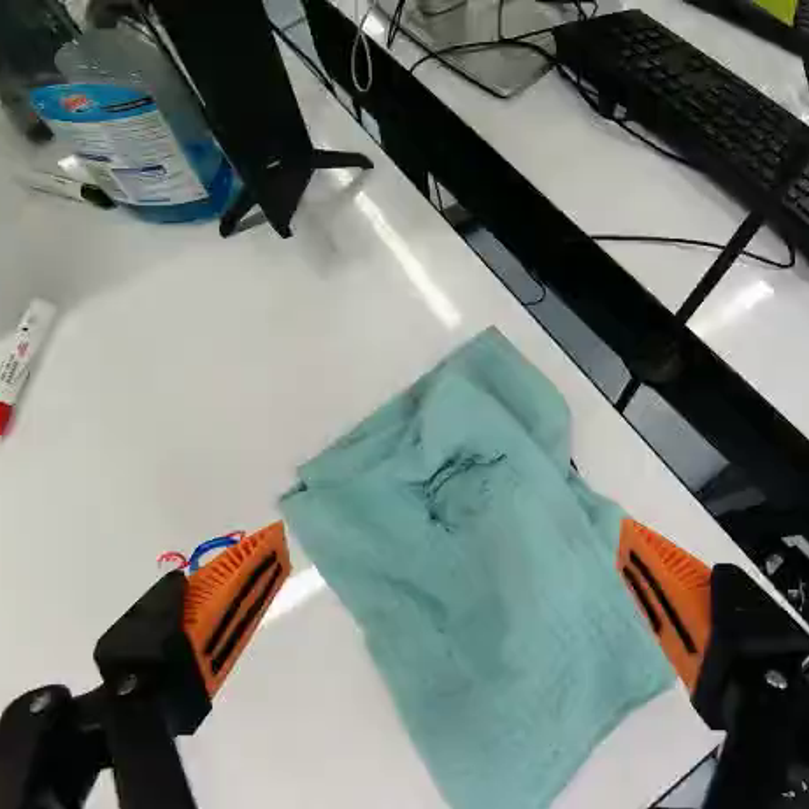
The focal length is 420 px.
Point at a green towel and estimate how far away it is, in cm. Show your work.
Position in the image: (446, 518)
Endpoints: (391, 401), (590, 750)
Span in the image = √((590 - 391)² + (750 - 401)²) = 402 px
Actual span ≈ 24.6 cm
Distance from the camera = focal length × actual span / span in the image = 420 × 24.6 / 402 = 25.7 cm
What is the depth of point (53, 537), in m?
0.294
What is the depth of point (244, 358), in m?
0.338
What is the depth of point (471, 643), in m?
0.244
